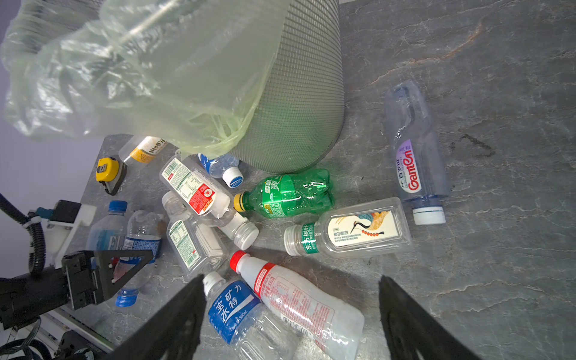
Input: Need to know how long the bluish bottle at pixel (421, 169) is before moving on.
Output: 18.0 cm
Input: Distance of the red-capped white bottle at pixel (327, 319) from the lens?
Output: 23.1 cm
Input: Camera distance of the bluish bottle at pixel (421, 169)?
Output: 24.5 cm
